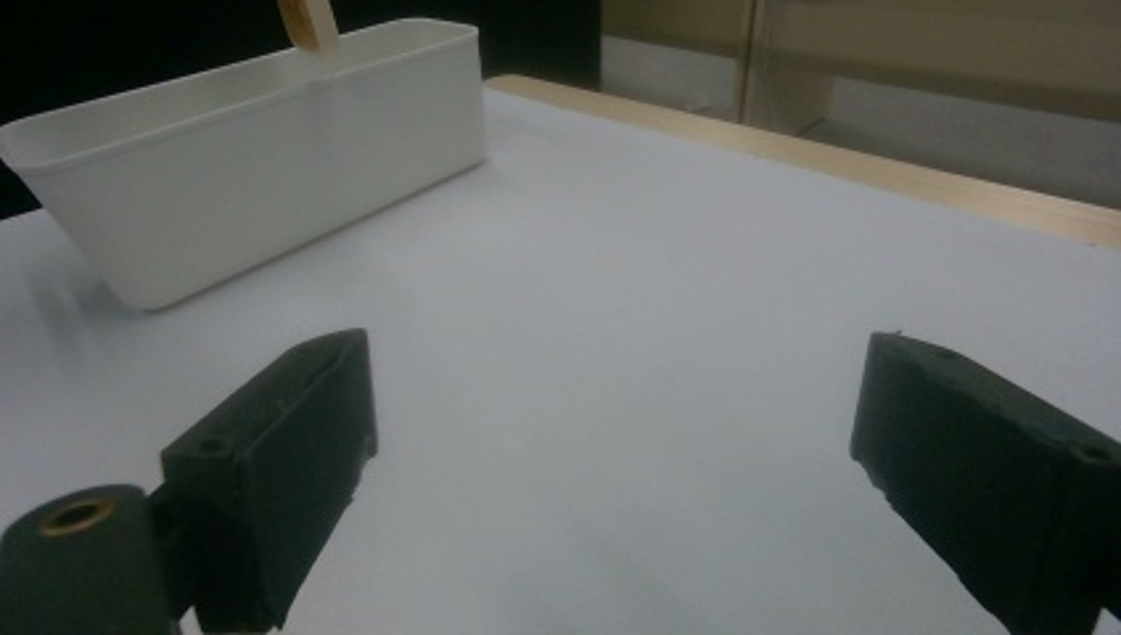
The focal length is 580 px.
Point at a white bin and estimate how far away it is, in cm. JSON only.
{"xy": [191, 173], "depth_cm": 30.5}
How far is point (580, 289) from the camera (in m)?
0.31
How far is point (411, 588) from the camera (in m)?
0.19
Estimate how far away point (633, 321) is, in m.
0.29
